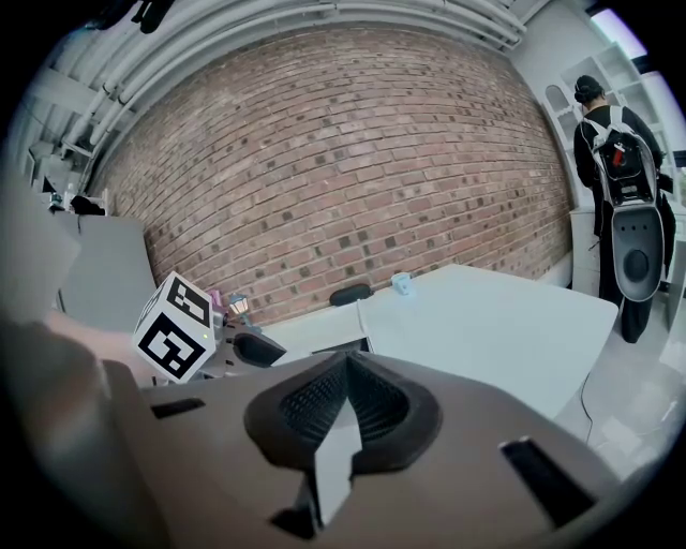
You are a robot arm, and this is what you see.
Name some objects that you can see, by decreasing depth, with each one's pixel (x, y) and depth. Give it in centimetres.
1. light blue mug: [401, 282]; 55.1 cm
2. small lantern: [238, 303]; 54.4 cm

